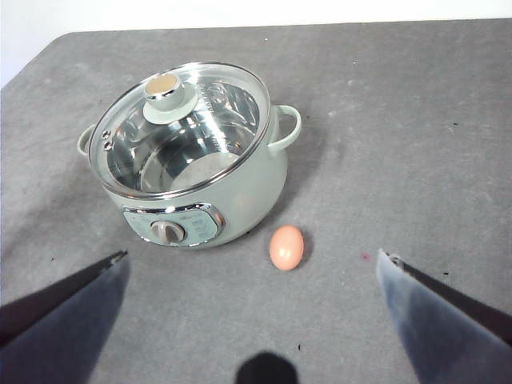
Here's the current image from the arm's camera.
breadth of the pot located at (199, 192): 22 cm
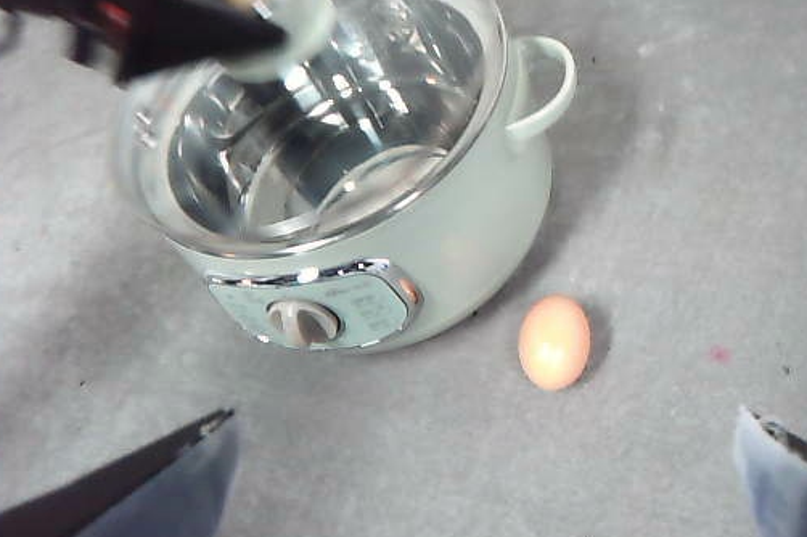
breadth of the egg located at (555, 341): 4 cm
